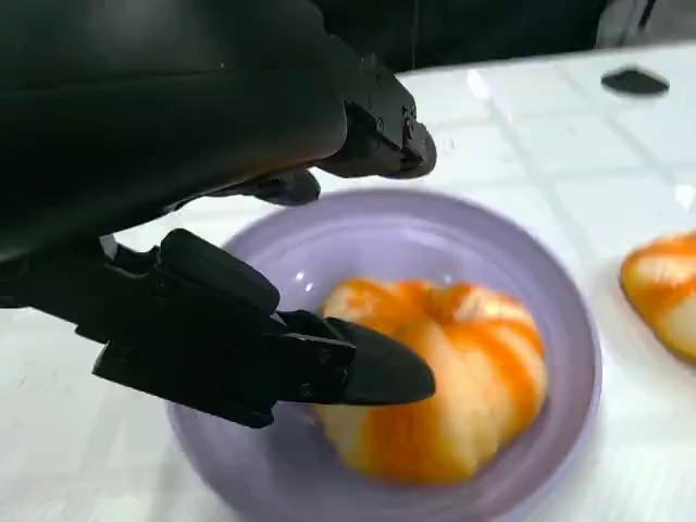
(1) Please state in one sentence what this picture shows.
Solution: The picture shows a black robotic gripper over a purple plate that holds a rounded, bread-like item with orange and cream stripes.
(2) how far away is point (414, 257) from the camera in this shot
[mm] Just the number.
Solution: 252
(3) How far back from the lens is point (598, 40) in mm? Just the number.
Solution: 592
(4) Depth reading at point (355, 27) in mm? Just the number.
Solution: 568
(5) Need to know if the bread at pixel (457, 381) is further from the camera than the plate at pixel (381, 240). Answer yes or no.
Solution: no
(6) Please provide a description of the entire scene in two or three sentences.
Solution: A black mechanical gripper extends from the left over a purple plate resting on a white, tiled surface. On the plate is a rounded, bread-like item with orange and cream stripes, and a similar item is partly visible at the right edge. A small dark object lies on the surface toward the upper right, and the background beyond the surface is dark.
